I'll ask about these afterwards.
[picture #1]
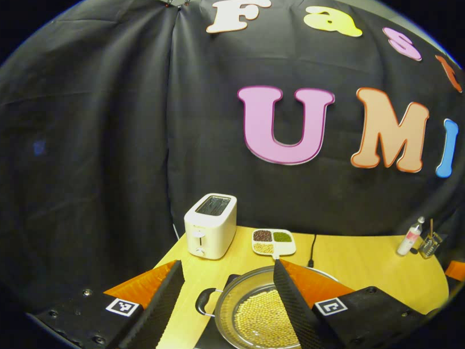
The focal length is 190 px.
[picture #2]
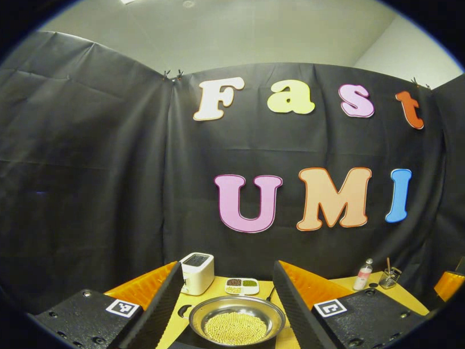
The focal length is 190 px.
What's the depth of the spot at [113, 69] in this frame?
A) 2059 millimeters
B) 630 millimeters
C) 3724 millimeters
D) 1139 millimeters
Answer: B
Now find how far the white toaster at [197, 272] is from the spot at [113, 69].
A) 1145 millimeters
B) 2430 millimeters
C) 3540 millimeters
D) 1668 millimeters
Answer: A
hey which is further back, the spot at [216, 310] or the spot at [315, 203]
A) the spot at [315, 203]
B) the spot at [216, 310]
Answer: A
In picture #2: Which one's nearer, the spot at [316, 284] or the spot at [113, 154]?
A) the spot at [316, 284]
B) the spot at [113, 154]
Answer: A
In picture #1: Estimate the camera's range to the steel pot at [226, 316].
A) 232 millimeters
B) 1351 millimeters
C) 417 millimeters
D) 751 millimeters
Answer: A
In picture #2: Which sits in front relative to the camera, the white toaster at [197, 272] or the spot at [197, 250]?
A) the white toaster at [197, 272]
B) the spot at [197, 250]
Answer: A
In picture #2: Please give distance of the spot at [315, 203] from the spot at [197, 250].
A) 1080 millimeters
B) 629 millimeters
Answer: B
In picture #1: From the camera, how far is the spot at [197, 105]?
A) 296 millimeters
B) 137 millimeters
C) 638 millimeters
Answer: C
